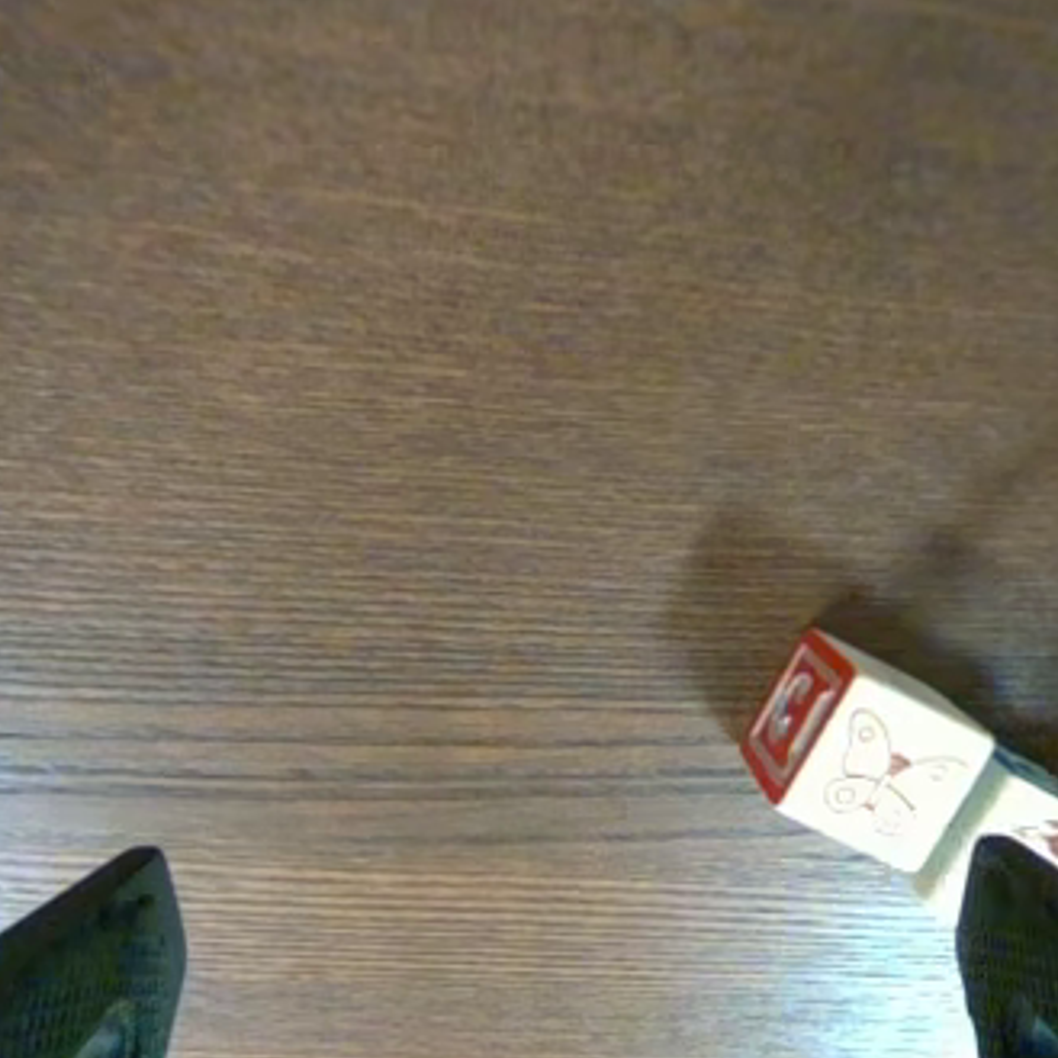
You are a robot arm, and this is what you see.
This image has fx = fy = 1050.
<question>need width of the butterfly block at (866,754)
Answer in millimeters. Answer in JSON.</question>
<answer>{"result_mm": 39}</answer>
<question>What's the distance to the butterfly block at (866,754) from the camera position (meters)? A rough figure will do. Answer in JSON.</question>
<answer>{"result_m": 0.19}</answer>
